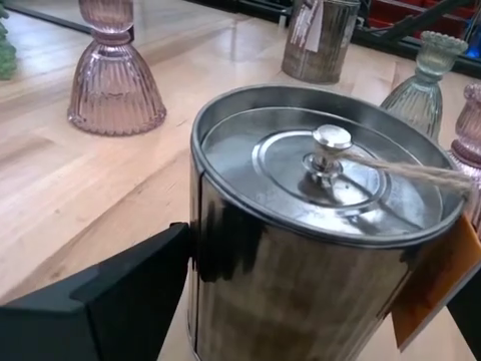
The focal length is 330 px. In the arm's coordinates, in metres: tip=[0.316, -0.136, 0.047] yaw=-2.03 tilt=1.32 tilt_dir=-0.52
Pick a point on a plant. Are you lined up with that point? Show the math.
Plant: at (1, 61)
Where the gripper would land if lowered vertically: (311, 240)
Error right in the image ≈ -0.239 m
Error up in the image ≈ 0.200 m
Image right, in the arm's axes = (cos(yaw), sin(yaw)) = (cos(-2.03), sin(-2.03)) = (-0.443, -0.896)
Image up, in the arm's axes = (-sin(yaw), cos(yaw)) = (0.896, -0.443)
Move = error right · image right + error up · image up = -0.239 · (-0.443, -0.896) + 0.200 · (0.896, -0.443) = (0.285, 0.126) m
Goal = tip + move = (0.316, -0.136) + (0.285, 0.126) = (0.601, -0.010) m
Length of the move = √(0.285² + 0.126²) = 0.312 m
Lined up (within 0.02 m)? 0.312 ≥ 0.02, so no
